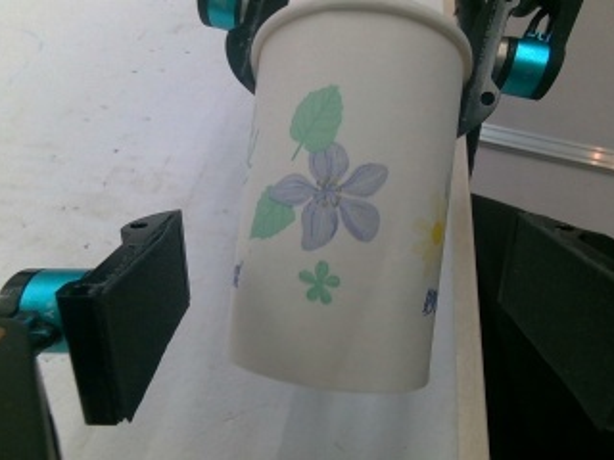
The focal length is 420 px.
Input: Distance of the spot at pixel <175, 29> relative to the spot at pixel <141, 252> (inches)? Number only.
Output: 12.0
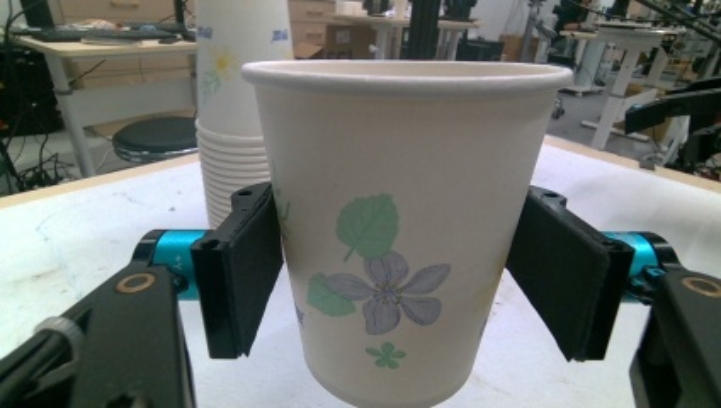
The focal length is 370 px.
Input: Distance of the spot at pixel <647, 376> relative to the spot at pixel <255, 133> (inches)? Number only.
Output: 8.4
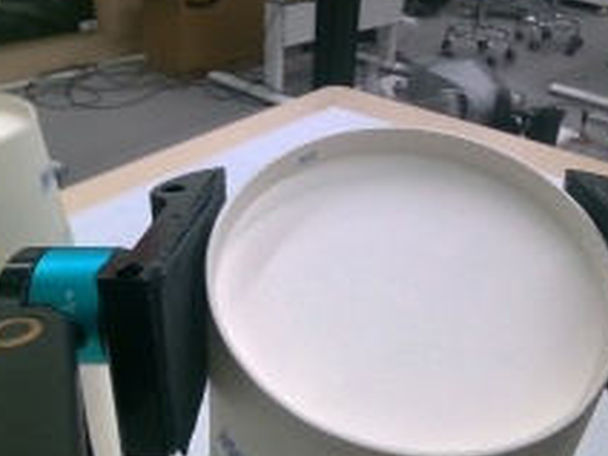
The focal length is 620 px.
Input: Distance of the spot at pixel <21, 308> relative to the spot at pixel <32, 124> (inches)? Number only.
Output: 5.6
